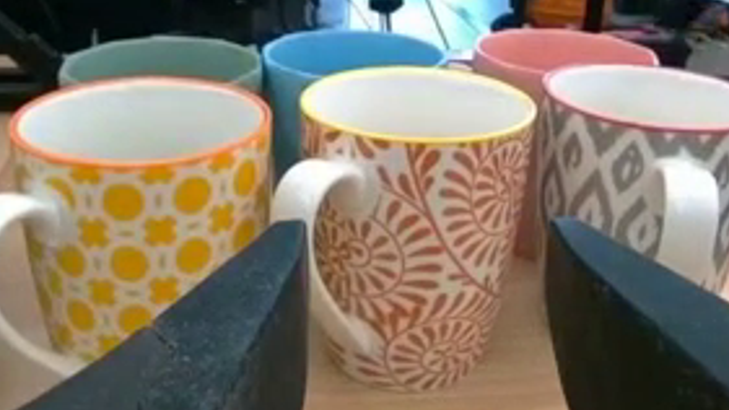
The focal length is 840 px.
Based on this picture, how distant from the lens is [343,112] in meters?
0.323

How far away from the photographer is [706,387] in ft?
0.226

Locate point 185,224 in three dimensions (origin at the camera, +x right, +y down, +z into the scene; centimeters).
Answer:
(-5.6, 0.6, 26.6)

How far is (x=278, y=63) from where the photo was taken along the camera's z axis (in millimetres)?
379

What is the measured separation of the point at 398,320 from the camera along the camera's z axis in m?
0.319

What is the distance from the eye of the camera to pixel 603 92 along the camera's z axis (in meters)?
0.356

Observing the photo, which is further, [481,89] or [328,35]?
[328,35]

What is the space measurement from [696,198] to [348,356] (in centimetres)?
14.3

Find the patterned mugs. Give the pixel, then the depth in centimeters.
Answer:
(421,245), 29.7 centimeters

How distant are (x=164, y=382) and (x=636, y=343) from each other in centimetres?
4.4

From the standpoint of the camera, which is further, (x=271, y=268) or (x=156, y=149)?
(x=156, y=149)

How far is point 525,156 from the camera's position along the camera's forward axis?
1.007 ft

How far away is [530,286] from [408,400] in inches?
4.08

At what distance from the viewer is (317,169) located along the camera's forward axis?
0.274 metres

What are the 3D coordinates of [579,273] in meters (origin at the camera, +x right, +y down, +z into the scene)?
(0.024, 0.007, 0.095)

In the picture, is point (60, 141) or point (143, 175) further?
point (60, 141)

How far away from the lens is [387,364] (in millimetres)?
332

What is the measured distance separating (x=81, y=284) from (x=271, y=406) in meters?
0.205
